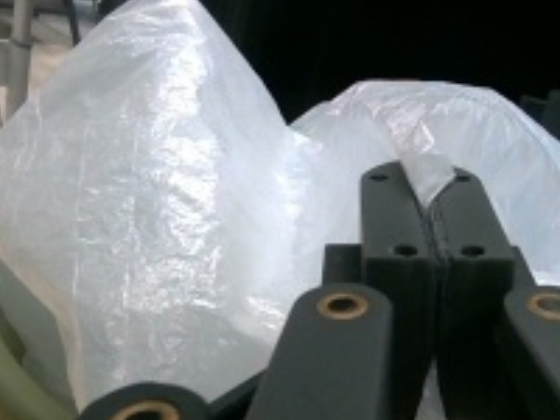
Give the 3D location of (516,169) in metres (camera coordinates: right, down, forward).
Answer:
(0.056, -0.010, 0.139)

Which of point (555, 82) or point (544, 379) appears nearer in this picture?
point (544, 379)

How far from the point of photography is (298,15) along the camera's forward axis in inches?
65.42

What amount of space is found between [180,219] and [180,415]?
88mm

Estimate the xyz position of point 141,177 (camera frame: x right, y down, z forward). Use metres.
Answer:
(-0.033, -0.008, 0.157)

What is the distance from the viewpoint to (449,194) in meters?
0.105

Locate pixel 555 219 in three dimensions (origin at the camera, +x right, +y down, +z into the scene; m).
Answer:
(0.064, 0.002, 0.132)

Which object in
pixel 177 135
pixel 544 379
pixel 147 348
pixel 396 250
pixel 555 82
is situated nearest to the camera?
pixel 544 379

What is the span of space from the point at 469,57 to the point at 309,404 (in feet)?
4.535

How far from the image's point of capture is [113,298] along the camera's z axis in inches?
5.48

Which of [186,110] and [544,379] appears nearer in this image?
[544,379]

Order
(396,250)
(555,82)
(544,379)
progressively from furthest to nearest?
1. (555,82)
2. (396,250)
3. (544,379)

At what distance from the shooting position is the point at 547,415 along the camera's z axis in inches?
2.41

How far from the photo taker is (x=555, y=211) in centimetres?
13.3

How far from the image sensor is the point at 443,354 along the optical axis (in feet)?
0.287

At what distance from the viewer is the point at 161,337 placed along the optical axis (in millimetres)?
133

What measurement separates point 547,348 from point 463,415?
0.028m

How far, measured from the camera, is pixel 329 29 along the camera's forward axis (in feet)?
5.331

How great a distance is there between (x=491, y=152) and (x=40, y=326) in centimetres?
12.5

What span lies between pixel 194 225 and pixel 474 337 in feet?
0.259

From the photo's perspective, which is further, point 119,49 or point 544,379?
point 119,49

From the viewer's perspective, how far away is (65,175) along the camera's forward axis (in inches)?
6.67
